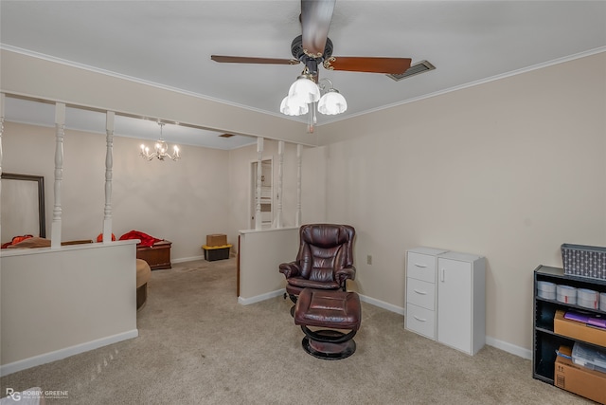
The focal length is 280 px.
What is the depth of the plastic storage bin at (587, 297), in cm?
204.9
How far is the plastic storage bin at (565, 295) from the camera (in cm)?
211.9
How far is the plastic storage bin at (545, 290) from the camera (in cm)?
219.9
